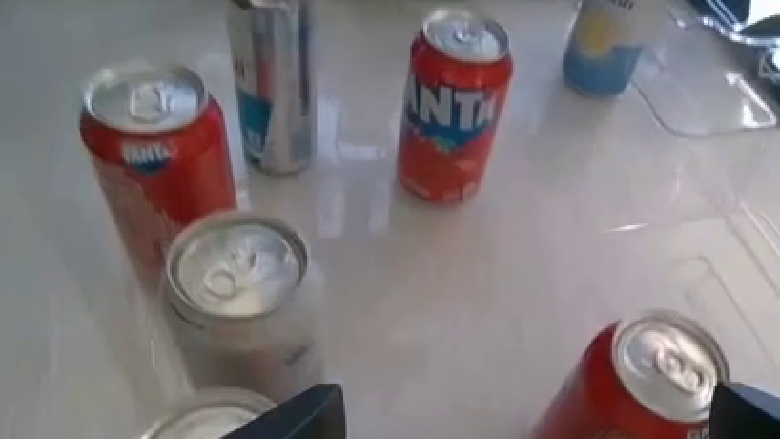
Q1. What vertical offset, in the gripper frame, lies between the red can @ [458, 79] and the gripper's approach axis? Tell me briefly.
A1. About 5cm up.

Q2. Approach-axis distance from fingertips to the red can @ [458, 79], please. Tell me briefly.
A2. Looks like 30cm.

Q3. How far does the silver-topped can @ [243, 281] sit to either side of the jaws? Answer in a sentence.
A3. That's 10cm left.

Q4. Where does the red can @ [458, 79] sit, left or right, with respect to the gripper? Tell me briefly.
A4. Hmm, left.

